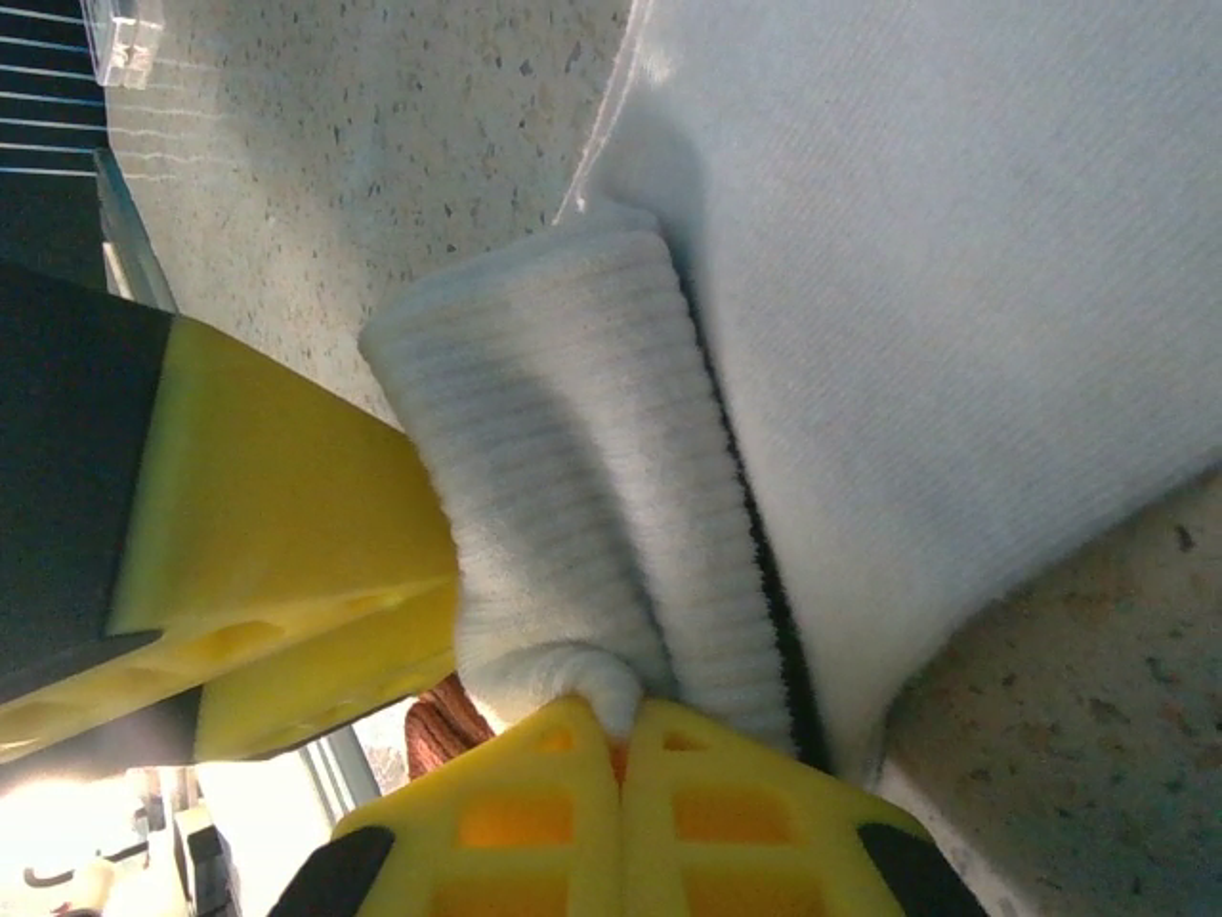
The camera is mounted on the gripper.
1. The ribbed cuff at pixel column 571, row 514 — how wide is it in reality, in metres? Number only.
0.035
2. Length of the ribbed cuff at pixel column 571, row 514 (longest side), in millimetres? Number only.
56
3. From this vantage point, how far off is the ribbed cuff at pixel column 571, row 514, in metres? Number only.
0.090
